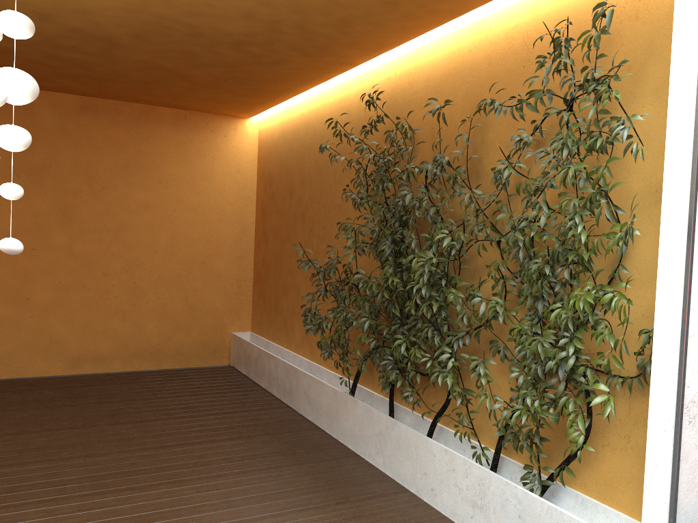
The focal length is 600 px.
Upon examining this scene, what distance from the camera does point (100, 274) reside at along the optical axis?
663 cm

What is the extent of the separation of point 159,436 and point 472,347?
2543 millimetres

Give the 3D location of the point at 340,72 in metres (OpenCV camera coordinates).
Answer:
(-0.07, -1.59, 5.09)

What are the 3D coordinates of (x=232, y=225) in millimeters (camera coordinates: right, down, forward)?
(-1408, -431, 7283)

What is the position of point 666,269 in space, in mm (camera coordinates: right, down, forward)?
(1230, 30, 2343)

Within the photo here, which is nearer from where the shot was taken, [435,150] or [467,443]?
[467,443]

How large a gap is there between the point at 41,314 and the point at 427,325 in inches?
184

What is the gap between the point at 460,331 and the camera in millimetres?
3848

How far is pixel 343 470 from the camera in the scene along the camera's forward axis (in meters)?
4.14

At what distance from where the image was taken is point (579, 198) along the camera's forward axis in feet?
9.09

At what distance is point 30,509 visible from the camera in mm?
3380

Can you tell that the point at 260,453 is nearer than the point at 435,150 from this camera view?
No

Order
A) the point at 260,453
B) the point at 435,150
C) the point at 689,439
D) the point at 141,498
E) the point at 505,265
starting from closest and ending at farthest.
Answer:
1. the point at 689,439
2. the point at 505,265
3. the point at 141,498
4. the point at 435,150
5. the point at 260,453

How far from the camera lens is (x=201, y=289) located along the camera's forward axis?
7.15 metres

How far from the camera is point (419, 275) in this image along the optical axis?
3.58m

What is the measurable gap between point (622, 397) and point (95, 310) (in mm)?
5570

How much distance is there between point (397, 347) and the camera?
3724mm

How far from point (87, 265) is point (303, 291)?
96.4 inches

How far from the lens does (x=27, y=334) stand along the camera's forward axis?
249 inches

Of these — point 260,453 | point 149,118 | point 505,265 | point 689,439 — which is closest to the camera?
point 689,439

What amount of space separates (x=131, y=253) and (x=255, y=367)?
6.21 feet

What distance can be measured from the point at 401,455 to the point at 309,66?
10.2 feet

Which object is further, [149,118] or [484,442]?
[149,118]
